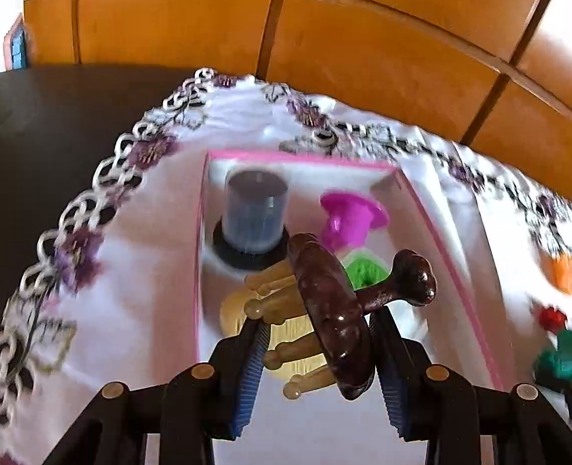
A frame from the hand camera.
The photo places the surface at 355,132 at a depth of 373 mm.
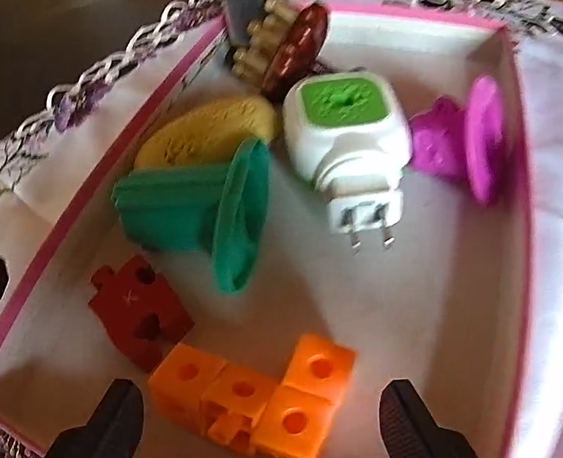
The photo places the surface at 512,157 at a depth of 181 mm.
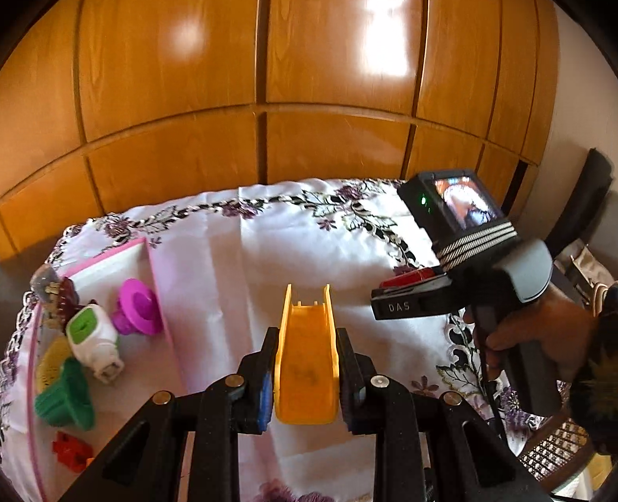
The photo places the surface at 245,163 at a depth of 480 mm.
